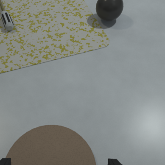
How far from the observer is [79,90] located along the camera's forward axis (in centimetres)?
23.1

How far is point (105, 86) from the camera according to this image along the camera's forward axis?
0.24 m

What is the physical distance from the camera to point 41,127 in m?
0.20

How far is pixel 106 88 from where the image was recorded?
0.23 meters

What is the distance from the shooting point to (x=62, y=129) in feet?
0.65

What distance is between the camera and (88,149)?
0.19 metres

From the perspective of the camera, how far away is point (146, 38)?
286mm

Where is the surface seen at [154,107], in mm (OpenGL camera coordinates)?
(76, -27, -221)

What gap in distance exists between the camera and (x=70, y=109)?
216mm

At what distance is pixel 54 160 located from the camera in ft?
0.59

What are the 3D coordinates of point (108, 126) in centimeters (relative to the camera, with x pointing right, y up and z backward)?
(2.7, -4.6, -20.5)

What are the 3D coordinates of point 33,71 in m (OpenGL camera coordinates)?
(-0.064, 0.014, -0.248)
